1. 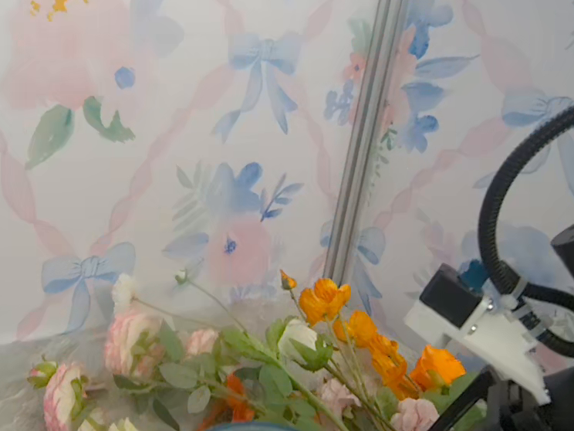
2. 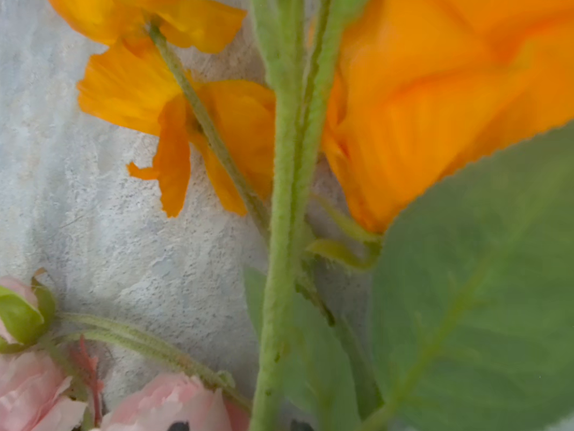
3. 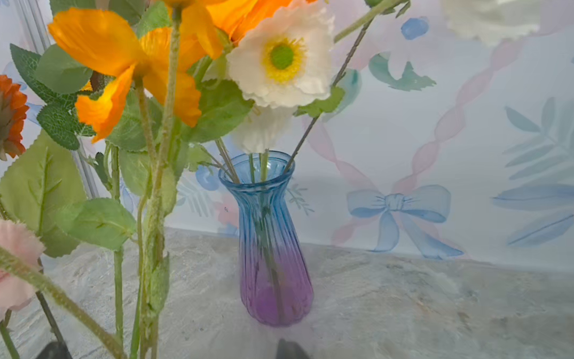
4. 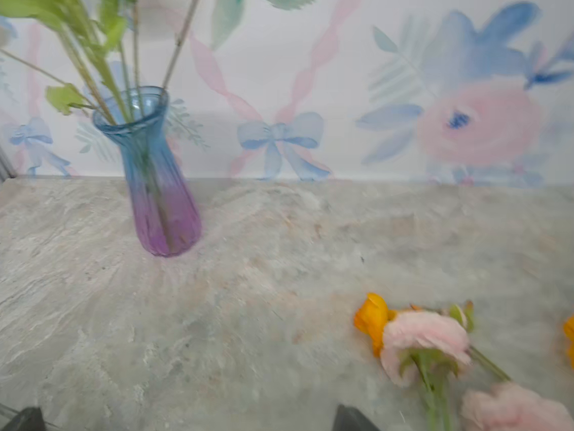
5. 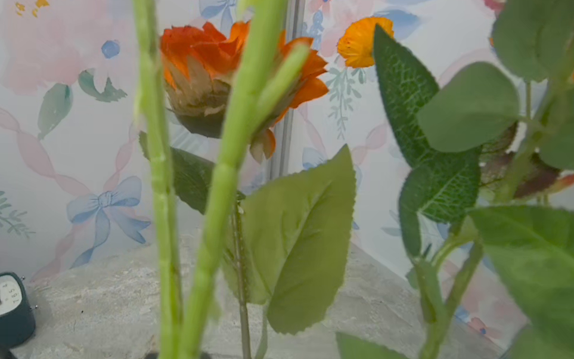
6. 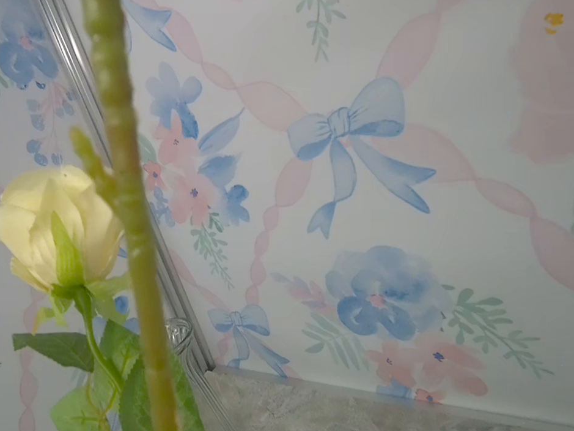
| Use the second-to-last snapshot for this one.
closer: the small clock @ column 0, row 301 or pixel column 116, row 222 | The small clock @ column 0, row 301. |
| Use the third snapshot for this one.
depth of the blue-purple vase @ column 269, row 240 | 51.3 centimetres. |
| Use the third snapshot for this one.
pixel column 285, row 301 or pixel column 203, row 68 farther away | Pixel column 285, row 301. |
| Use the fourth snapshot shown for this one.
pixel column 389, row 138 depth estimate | 60.5 centimetres. |
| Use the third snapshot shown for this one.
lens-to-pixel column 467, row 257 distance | 68.0 centimetres. |
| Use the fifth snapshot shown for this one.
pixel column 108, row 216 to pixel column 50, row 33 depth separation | 19.4 centimetres. |
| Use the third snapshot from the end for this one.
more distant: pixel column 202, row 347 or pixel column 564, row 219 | Pixel column 564, row 219. |
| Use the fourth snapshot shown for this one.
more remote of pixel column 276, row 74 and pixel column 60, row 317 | Pixel column 276, row 74. |
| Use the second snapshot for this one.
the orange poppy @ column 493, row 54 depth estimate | 6.8 centimetres. |
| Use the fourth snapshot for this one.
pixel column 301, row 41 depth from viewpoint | 52.4 centimetres. |
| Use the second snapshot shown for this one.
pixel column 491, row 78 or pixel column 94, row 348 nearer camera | Pixel column 491, row 78. |
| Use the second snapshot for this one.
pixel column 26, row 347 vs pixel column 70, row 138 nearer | Pixel column 26, row 347. |
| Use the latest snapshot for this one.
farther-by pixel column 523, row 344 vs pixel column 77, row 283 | 35.9 centimetres. |
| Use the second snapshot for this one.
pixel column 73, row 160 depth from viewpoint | 16.1 centimetres. |
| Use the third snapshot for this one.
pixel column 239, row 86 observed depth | 18.6 centimetres. |
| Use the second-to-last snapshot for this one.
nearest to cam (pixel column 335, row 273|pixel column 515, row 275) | Pixel column 515, row 275. |
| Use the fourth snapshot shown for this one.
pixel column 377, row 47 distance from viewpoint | 52.7 centimetres. |
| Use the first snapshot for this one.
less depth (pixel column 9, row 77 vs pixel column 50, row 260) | Pixel column 9, row 77. |
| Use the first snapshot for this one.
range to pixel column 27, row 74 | 56.7 centimetres. |
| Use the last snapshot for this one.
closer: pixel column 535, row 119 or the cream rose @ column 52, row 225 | The cream rose @ column 52, row 225. |
